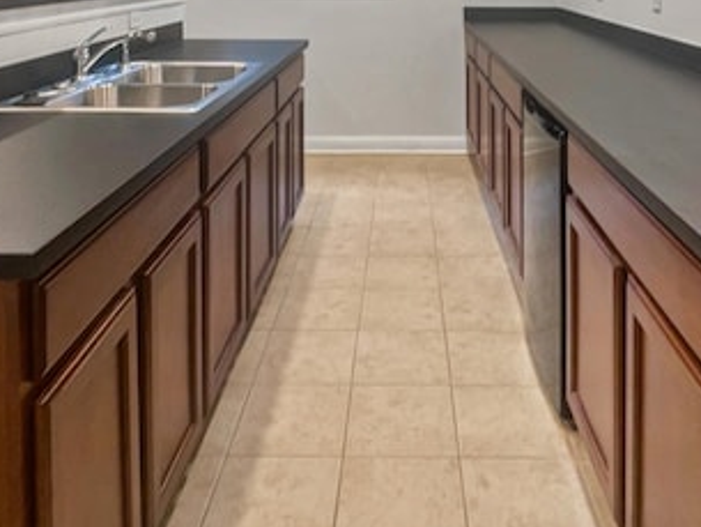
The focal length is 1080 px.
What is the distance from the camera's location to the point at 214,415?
2907mm

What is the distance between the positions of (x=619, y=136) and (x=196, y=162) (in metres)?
0.92

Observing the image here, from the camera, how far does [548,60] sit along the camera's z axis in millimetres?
3962

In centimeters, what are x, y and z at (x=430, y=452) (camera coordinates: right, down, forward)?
(19, 46, 273)

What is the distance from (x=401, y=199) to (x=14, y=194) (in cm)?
413

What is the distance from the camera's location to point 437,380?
3.20 metres

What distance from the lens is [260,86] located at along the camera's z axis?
3.38m

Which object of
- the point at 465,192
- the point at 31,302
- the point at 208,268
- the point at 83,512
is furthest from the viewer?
the point at 465,192

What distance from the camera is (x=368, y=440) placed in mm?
2788

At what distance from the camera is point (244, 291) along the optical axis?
3.20 metres

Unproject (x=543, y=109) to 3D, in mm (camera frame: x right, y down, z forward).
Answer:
(528, -425, 2994)

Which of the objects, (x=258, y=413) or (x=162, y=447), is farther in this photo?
(x=258, y=413)

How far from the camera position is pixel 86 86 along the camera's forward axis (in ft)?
10.3

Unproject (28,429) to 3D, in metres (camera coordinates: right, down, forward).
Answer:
(-0.40, 0.20, 1.33)

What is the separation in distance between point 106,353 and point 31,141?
2.09 ft

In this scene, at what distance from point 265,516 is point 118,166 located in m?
0.93

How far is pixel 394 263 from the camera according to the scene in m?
4.43

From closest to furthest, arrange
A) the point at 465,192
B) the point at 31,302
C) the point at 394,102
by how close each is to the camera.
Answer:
the point at 31,302, the point at 465,192, the point at 394,102

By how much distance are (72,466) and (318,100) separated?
5.57 meters

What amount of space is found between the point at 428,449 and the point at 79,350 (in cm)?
139

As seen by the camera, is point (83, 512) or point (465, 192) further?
point (465, 192)

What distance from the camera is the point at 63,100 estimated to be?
2.89 meters

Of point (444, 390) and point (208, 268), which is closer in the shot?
point (208, 268)
